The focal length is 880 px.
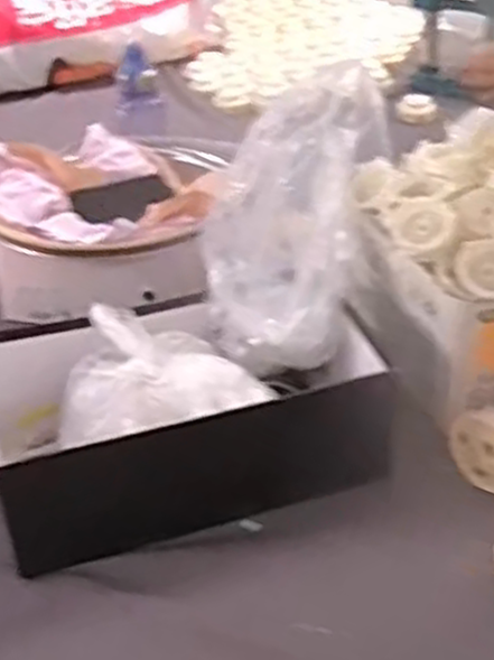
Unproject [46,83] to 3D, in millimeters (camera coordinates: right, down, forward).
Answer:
(-371, -456, 1598)

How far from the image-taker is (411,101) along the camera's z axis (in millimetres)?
1432

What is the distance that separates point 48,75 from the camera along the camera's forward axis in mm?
1588

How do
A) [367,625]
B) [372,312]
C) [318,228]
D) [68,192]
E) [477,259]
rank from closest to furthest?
1. [367,625]
2. [477,259]
3. [318,228]
4. [372,312]
5. [68,192]

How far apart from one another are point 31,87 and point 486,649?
1292mm

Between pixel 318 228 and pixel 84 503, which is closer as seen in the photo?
pixel 84 503

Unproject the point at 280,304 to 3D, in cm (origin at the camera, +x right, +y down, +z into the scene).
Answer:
(3.0, -2.4, 79.9)

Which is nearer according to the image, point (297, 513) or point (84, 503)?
point (84, 503)

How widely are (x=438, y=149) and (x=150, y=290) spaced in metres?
0.328

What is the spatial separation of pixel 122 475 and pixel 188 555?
8.8 centimetres

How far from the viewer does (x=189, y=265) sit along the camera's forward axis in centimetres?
90.1

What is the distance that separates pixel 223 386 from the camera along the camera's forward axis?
0.705 meters

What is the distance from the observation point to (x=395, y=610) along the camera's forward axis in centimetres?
66.0

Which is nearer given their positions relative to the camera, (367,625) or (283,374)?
(367,625)

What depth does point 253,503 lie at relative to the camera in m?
0.734

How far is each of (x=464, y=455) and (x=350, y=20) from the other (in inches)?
55.74

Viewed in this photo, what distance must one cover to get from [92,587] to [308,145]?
445mm

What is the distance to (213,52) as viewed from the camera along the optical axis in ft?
5.601

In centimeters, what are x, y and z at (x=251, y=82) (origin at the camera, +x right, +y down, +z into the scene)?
(0.8, -45.3, 158.1)

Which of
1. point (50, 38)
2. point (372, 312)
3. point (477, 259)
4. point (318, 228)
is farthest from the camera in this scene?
point (50, 38)

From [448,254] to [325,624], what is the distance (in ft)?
1.025

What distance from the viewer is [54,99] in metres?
1.619

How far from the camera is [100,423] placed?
694mm
